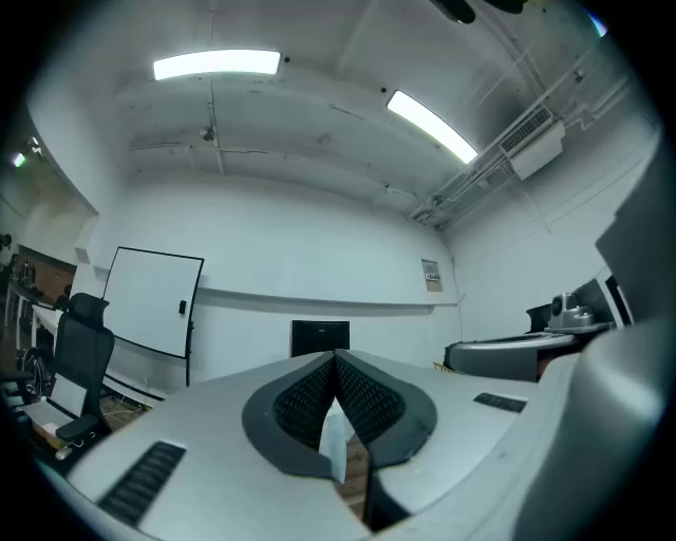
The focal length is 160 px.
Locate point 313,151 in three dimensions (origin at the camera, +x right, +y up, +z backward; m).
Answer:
(-0.321, 1.534, -1.757)

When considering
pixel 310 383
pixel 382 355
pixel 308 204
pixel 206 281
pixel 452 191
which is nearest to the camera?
pixel 310 383

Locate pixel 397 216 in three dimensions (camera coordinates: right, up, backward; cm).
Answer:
(102.2, 94.9, -257.6)

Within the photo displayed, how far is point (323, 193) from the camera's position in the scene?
2.148m

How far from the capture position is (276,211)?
70.59 inches

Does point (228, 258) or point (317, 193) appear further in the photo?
point (317, 193)

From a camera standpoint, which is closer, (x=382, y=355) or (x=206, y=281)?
(x=206, y=281)

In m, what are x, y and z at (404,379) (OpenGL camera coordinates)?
(0.032, -0.052, -0.065)

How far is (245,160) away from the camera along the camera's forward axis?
1614mm

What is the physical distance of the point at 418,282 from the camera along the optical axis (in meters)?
2.229

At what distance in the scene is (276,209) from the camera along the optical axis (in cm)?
180.1

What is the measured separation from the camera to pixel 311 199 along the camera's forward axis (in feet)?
6.683

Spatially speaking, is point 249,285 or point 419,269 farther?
point 419,269

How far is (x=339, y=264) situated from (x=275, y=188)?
52.26 inches

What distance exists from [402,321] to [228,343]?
2.103 metres

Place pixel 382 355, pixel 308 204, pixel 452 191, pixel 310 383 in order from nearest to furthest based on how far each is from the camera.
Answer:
pixel 310 383 < pixel 382 355 < pixel 308 204 < pixel 452 191

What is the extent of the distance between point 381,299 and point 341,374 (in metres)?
1.897

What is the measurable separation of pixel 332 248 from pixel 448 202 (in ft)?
7.143

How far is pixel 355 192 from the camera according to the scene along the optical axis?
7.352 feet

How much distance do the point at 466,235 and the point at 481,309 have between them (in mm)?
1362

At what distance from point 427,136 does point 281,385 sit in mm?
2427

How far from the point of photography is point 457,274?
258.9 cm

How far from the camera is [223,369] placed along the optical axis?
47.59 inches
